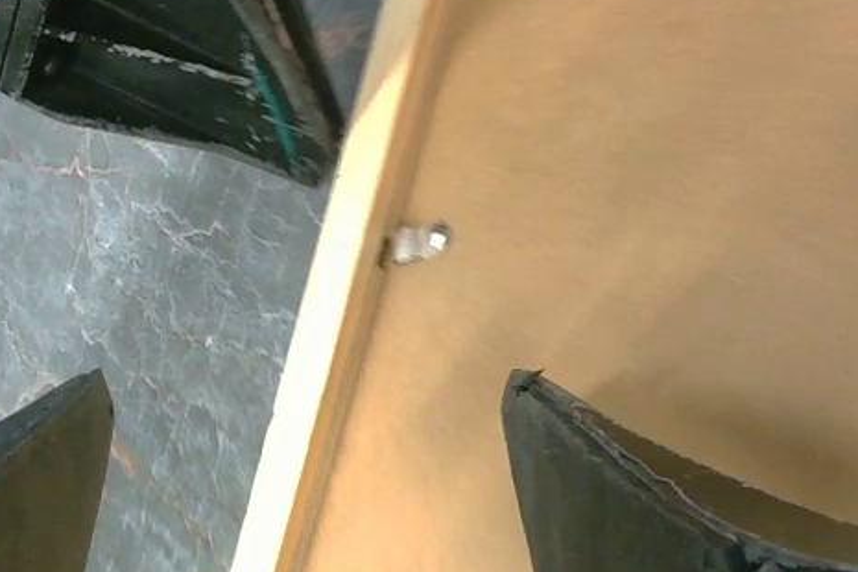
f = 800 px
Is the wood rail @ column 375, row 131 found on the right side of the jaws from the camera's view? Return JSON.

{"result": true}

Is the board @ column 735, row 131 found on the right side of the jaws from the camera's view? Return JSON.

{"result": true}

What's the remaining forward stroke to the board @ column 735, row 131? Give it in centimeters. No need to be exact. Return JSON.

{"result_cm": 4}

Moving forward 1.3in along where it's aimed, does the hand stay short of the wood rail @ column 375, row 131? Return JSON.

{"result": true}

